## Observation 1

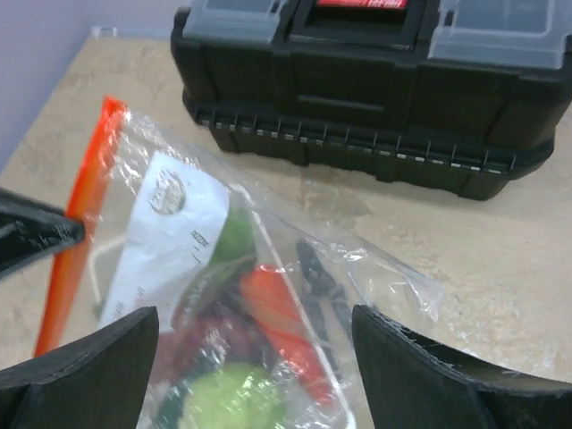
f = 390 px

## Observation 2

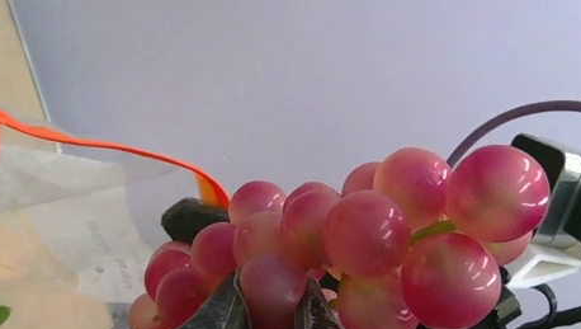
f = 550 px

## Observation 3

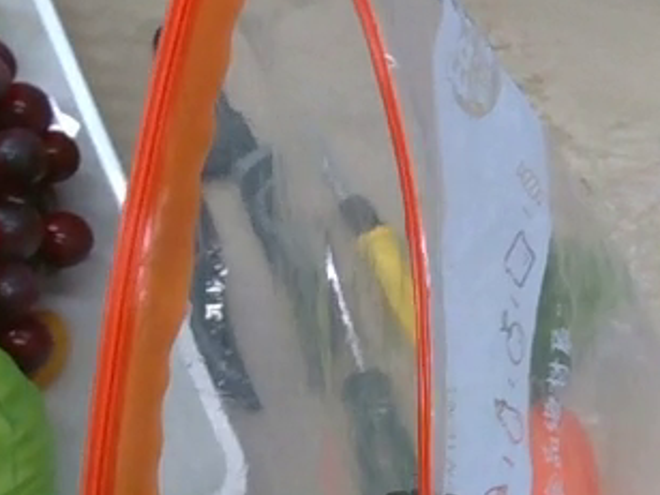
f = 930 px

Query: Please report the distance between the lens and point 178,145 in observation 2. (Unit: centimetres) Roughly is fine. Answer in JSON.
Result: {"answer_cm": 68}
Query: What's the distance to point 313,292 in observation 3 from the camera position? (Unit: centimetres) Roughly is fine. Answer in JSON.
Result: {"answer_cm": 38}
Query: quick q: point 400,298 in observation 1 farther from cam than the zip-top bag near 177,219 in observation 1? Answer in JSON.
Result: {"answer": true}
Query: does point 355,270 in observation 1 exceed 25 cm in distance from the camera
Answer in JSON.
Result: {"answer": true}
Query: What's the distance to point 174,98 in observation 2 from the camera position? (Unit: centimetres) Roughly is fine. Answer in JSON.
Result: {"answer_cm": 68}
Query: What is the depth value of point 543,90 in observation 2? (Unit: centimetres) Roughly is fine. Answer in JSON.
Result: {"answer_cm": 64}
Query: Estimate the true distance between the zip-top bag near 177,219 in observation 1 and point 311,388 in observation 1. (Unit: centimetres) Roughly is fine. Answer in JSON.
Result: {"answer_cm": 24}
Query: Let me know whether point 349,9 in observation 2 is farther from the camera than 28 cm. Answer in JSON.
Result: {"answer": true}
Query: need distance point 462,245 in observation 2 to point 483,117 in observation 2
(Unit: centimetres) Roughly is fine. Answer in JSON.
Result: {"answer_cm": 56}
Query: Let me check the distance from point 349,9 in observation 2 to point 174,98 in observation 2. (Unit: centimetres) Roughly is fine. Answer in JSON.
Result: {"answer_cm": 23}
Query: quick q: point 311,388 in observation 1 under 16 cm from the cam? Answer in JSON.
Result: {"answer": false}
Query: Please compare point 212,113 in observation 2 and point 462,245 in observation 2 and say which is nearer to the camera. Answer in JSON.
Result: {"answer": "point 462,245 in observation 2"}
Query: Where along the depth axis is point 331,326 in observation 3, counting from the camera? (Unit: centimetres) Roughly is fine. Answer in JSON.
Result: {"answer_cm": 37}
